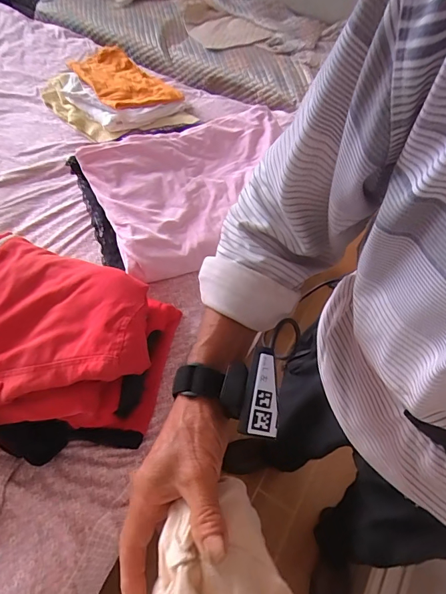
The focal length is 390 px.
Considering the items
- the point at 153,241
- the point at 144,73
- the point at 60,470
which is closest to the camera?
the point at 60,470

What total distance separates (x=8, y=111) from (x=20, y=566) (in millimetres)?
1014

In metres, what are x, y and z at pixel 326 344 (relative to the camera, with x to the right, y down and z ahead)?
(0.121, 0.056, 0.459)

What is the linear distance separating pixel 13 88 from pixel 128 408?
0.94 m

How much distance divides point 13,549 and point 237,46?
170.9cm

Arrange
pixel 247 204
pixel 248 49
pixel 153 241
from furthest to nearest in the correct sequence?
1. pixel 248 49
2. pixel 153 241
3. pixel 247 204

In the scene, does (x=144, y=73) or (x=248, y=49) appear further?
(x=248, y=49)

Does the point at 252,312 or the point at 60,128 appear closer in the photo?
the point at 252,312

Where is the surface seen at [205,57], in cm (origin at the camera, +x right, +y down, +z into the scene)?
(-6.6, -93.1, 152.9)

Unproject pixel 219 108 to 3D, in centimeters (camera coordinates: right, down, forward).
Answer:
(-1.1, -54.6, 113.8)

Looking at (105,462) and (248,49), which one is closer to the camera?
(105,462)

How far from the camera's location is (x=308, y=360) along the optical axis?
53.8cm

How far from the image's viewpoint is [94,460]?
67.2 centimetres

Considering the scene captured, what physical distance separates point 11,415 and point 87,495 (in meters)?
0.18

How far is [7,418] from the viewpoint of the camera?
23.53 inches

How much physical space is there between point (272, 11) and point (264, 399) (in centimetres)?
201.1

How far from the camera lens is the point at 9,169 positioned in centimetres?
93.7

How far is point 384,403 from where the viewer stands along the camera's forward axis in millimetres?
387

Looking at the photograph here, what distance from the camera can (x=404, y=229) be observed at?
0.25m

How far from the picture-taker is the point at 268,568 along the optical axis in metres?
0.28

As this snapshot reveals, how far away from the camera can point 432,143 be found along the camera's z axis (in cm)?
22.2

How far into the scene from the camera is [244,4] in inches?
68.26

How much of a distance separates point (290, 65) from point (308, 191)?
145.7 centimetres
